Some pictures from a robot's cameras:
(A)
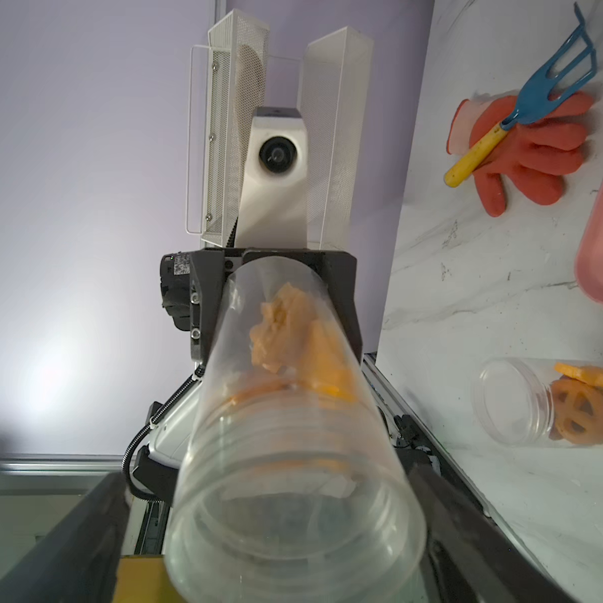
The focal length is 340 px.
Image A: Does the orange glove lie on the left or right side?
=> right
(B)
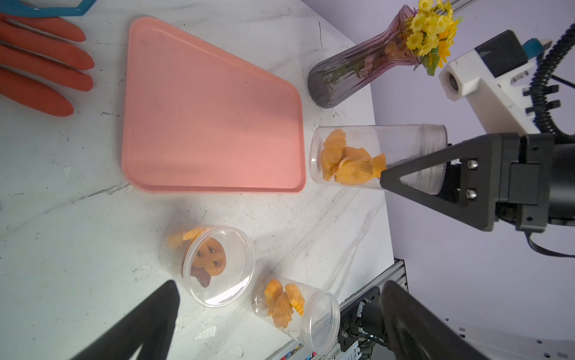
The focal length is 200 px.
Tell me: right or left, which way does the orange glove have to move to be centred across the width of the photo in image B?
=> right
